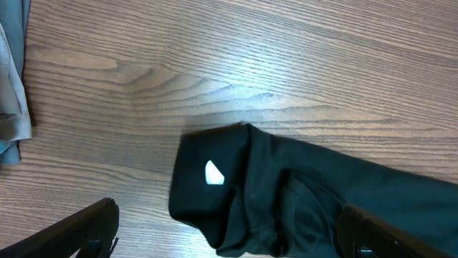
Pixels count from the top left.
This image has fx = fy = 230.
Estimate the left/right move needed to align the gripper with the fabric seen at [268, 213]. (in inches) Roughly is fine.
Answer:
Right 2 inches
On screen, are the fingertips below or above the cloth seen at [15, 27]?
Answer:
Below
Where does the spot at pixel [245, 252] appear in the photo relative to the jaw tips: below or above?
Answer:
Below
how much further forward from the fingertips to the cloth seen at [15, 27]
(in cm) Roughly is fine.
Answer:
19 centimetres
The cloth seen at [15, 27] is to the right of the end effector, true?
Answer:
No
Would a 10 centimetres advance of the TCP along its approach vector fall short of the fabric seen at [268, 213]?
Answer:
Yes
